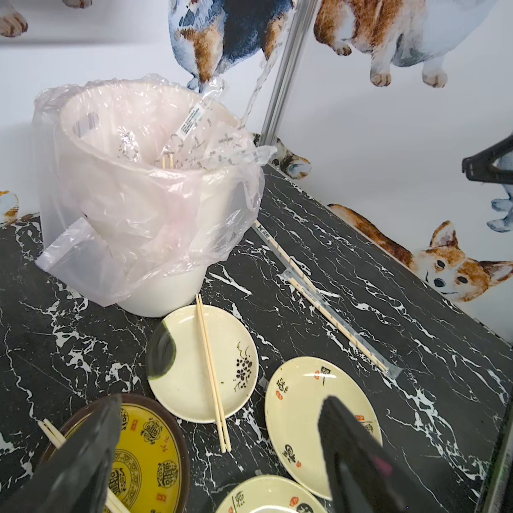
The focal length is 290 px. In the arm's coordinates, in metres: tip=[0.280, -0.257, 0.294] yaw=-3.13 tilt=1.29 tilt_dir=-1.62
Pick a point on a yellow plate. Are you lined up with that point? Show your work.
Yellow plate: at (150, 465)
Going straight down, the gripper lands: below the picture
Error right in the picture ≈ -0.024 m
Error up in the picture ≈ 0.039 m
Picture right, in the arm's axes = (cos(yaw), sin(yaw)) = (cos(-3.13), sin(-3.13)) = (-1.000, -0.012)
Picture up, in the arm's axes = (-sin(yaw), cos(yaw)) = (0.012, -1.000)
Move = error right × picture right + error up × picture up = -0.024 × (-1.000, -0.012) + 0.039 × (0.012, -1.000) = (0.024, -0.039) m
New position = tip + move = (0.280, -0.257) + (0.024, -0.039) = (0.304, -0.296) m
Distance to move = √(0.024² + (-0.039)²) = 0.046 m
Lined up (within 0.02 m)? 0.046 ≥ 0.02, so no
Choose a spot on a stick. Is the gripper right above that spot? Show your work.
Stick: at (352, 339)
Going straight down, the gripper lands: below the picture
Error right in the picture ≈ 0.267 m
Error up in the picture ≈ 0.207 m
Picture right, in the arm's axes = (cos(yaw), sin(yaw)) = (cos(-3.13), sin(-3.13)) = (-1.000, -0.012)
Picture up, in the arm's axes = (-sin(yaw), cos(yaw)) = (0.012, -1.000)
Move = error right × picture right + error up × picture up = 0.267 × (-1.000, -0.012) + 0.207 × (0.012, -1.000) = (-0.265, -0.210) m
New position = tip + move = (0.280, -0.257) + (-0.265, -0.210) = (0.015, -0.467) m
Distance to move = √((-0.265)² + (-0.210)²) = 0.338 m
Lined up (within 0.02 m)? 0.338 ≥ 0.02, so no
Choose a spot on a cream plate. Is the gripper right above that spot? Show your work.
Cream plate: at (307, 378)
Going straight down, the gripper lands: below the picture
Error right in the picture ≈ 0.174 m
Error up in the picture ≈ 0.139 m
Picture right, in the arm's axes = (cos(yaw), sin(yaw)) = (cos(-3.13), sin(-3.13)) = (-1.000, -0.012)
Picture up, in the arm's axes = (-sin(yaw), cos(yaw)) = (0.012, -1.000)
Move = error right × picture right + error up × picture up = 0.174 × (-1.000, -0.012) + 0.139 × (0.012, -1.000) = (-0.172, -0.141) m
New position = tip + move = (0.280, -0.257) + (-0.172, -0.141) = (0.108, -0.398) m
Distance to move = √((-0.172)² + (-0.141)²) = 0.222 m
Lined up (within 0.02 m)? 0.222 ≥ 0.02, so no
